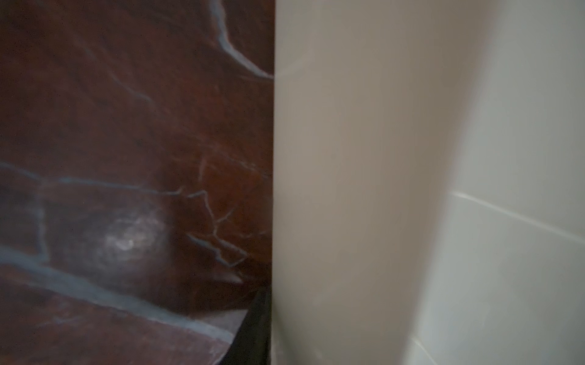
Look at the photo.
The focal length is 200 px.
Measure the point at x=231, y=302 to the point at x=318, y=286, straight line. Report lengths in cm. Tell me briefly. Estimated: 4.0 cm.
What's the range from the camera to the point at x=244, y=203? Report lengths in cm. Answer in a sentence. I'd estimate 8.1 cm.
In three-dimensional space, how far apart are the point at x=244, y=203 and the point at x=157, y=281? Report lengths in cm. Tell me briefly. Approximately 4.3 cm.
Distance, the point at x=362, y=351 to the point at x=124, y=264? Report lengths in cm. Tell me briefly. Just about 11.7 cm.
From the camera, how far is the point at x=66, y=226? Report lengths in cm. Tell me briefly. Estimated at 6.4 cm.
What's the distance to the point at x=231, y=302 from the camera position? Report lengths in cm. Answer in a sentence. The point at x=231, y=302 sits about 9.2 cm away.
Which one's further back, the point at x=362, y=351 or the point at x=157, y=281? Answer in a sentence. The point at x=362, y=351 is more distant.
